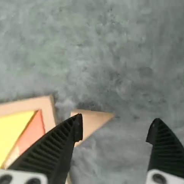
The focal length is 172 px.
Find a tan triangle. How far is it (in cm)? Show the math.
Position in the image: (94, 118)
Endpoints: (76, 108), (94, 131)
Span in the image = sqrt((94 - 76)**2 + (131 - 108)**2) = 29 px
Actual span ~ 2.5 cm
Distance = focal length * actual span / span in the image = 172 * 2.5 / 29 = 14.8 cm
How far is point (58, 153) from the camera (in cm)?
8.8
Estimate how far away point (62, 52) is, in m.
0.152
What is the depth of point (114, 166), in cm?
15.2
